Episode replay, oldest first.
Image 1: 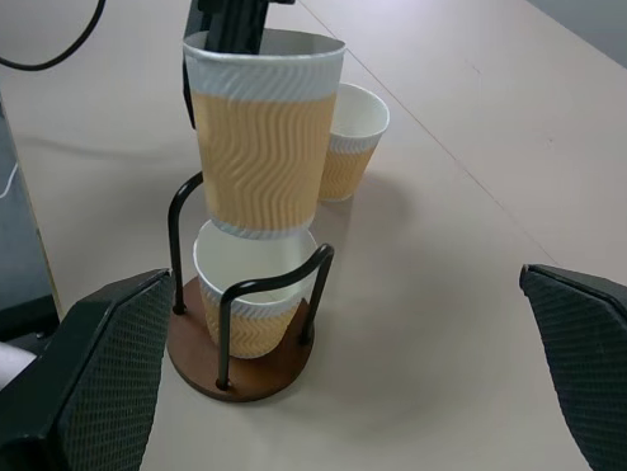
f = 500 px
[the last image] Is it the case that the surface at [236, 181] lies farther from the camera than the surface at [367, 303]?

no

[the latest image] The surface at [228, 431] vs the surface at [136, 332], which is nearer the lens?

surface at [136, 332]

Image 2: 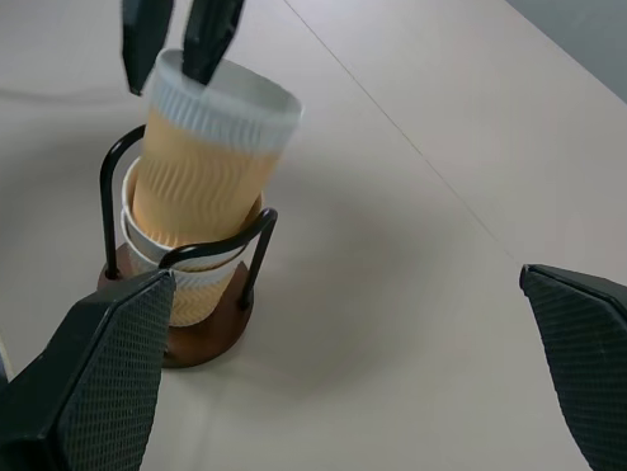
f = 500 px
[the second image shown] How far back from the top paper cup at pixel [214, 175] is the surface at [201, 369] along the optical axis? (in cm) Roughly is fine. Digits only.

10

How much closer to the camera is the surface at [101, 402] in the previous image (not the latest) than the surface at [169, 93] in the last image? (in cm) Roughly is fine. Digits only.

14

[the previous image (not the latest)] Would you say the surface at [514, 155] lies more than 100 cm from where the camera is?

no

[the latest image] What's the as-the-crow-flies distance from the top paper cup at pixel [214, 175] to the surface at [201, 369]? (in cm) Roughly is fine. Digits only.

15

